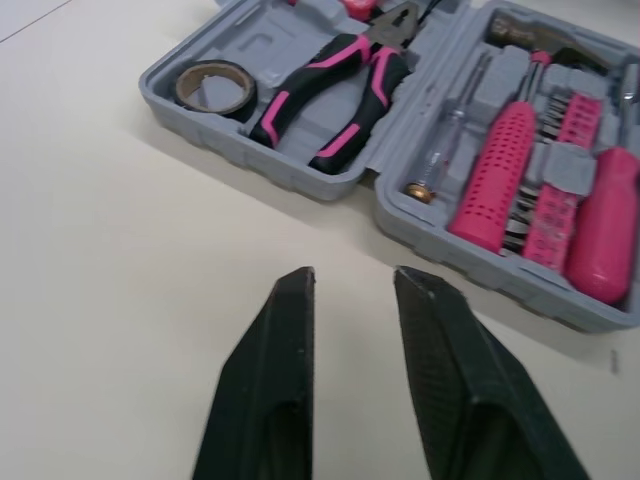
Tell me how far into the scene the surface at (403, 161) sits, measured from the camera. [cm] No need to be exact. 18 cm.
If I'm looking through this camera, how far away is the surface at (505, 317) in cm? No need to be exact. 17 cm.
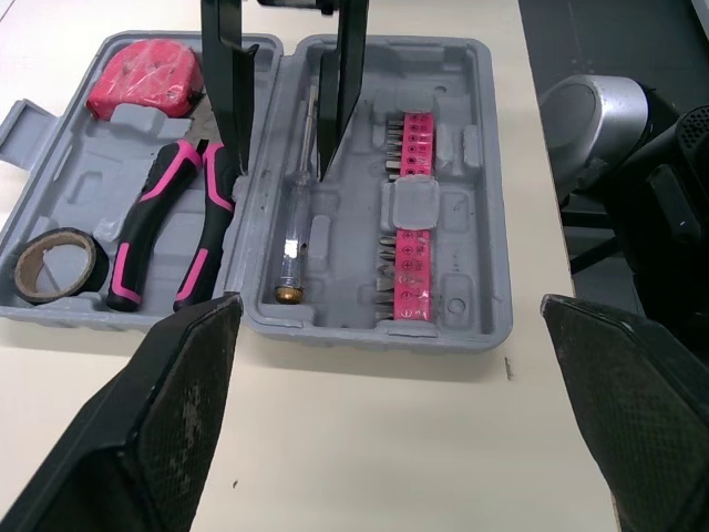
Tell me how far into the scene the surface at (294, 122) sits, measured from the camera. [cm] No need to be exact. 24 cm.
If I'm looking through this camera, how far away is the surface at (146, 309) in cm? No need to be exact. 21 cm.
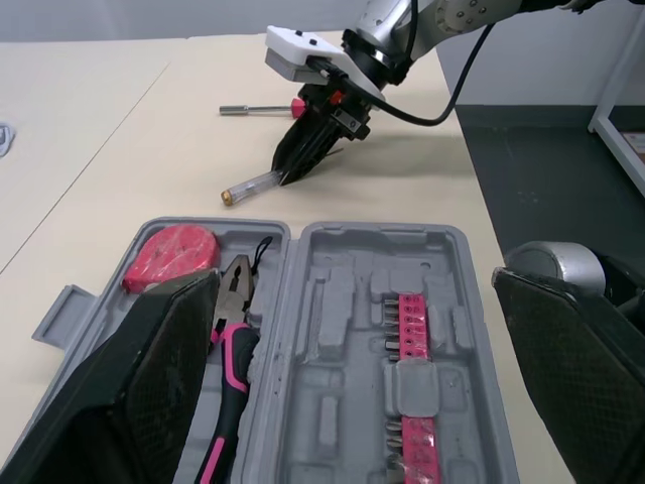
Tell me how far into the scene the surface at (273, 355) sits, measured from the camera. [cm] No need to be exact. 23 cm.
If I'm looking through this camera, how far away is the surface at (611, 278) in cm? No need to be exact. 33 cm.
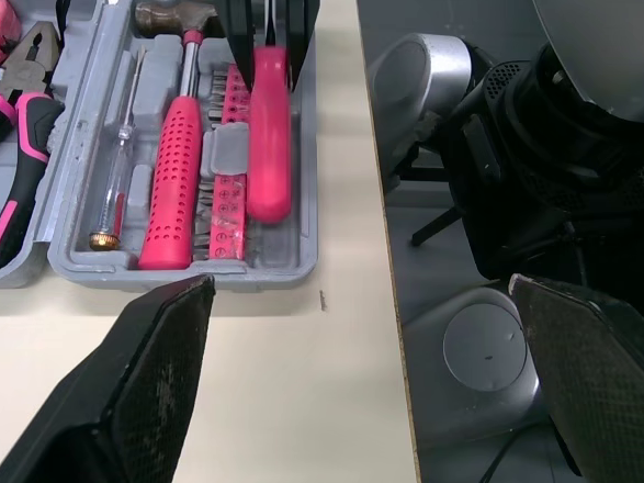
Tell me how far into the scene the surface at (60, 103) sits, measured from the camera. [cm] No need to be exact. 24 cm.
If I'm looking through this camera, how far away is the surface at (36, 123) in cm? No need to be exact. 22 cm.
